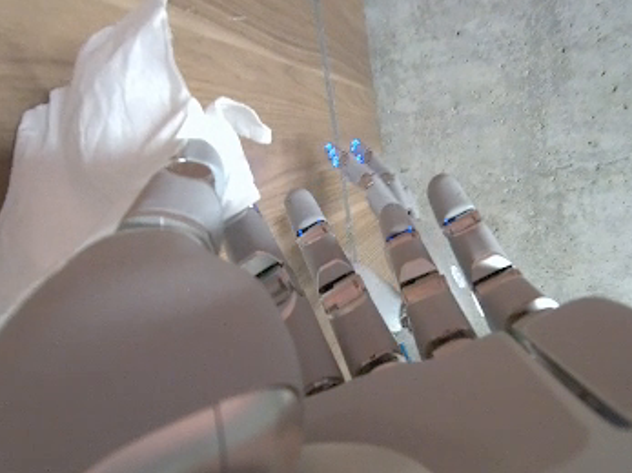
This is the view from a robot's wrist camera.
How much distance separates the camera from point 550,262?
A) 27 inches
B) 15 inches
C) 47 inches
A)
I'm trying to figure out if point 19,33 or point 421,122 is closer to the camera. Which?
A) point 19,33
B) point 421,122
A)
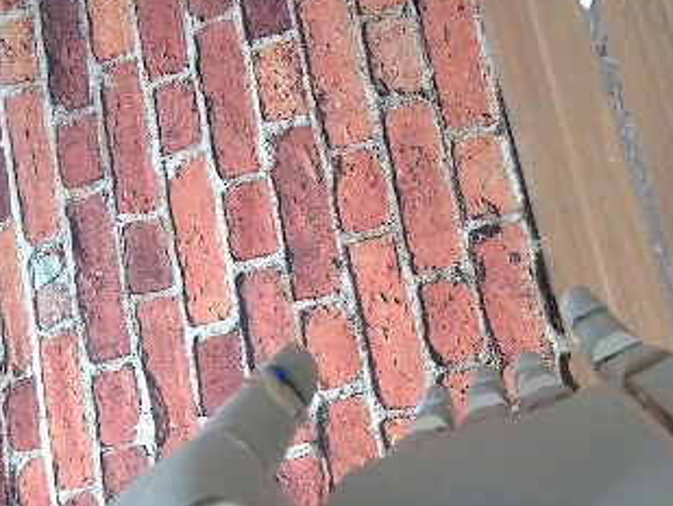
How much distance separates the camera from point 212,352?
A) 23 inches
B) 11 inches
A)
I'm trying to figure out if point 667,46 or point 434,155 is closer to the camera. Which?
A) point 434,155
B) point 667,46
B)
